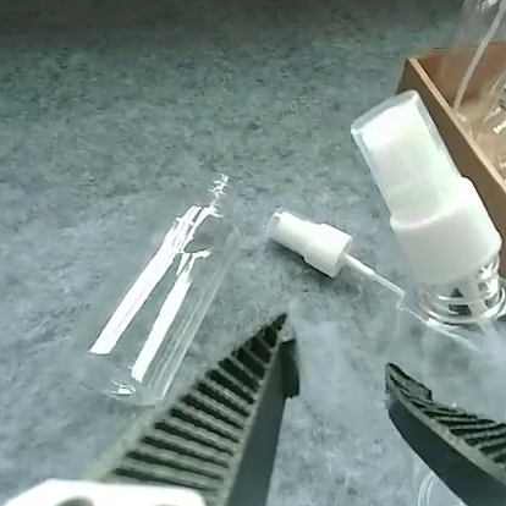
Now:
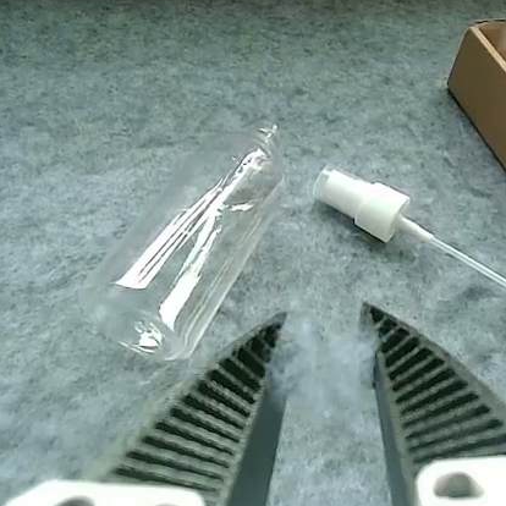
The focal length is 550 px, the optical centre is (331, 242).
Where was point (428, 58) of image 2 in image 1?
[376, 78]
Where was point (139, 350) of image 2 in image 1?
[118, 396]
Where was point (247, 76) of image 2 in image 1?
[204, 113]
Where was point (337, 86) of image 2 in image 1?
[290, 117]
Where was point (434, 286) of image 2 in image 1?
[376, 316]
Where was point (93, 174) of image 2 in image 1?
[66, 227]
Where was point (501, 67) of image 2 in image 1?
[437, 103]
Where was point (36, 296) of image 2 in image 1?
[24, 351]
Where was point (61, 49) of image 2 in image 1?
[26, 97]
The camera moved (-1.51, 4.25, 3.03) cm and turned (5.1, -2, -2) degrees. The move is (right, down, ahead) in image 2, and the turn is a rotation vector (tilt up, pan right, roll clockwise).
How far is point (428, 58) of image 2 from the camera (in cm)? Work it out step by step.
In image 1: (376, 78)
Lens distortion: small
With the camera's turn undone = (376, 78) rotated by (-5.1, 2, 2) degrees = (399, 132)
Disparity in y = 132 − 58 = 74 px
Pixels from centre = 132 − 242 = -110 px
Depth = (focal length × move down − pixels from centre × move ahead) ÷ disparity = (550 × 4.25 − (-110) × 3.03) ÷ 74 = (2337.5 − (-333.3)) ÷ 74 = 2670.8 ÷ 74 = 36.1 cm
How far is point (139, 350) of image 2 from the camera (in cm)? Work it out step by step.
In image 1: (118, 396)
Lens distortion: small
With the camera's turn undone = (118, 396) rotated by (-5.1, 2, 2) degrees = (128, 440)
Disparity in y = 440 − 350 = 90 px
Pixels from centre = 440 − 242 = 198 px
Depth = (focal length × move down − pixels from centre × move ahead) ÷ disparity = (550 × 4.25 − 198 × 3.03) ÷ 90 = (2337.5 − 599.94) ÷ 90 = 1737.56 ÷ 90 = 19.3 cm
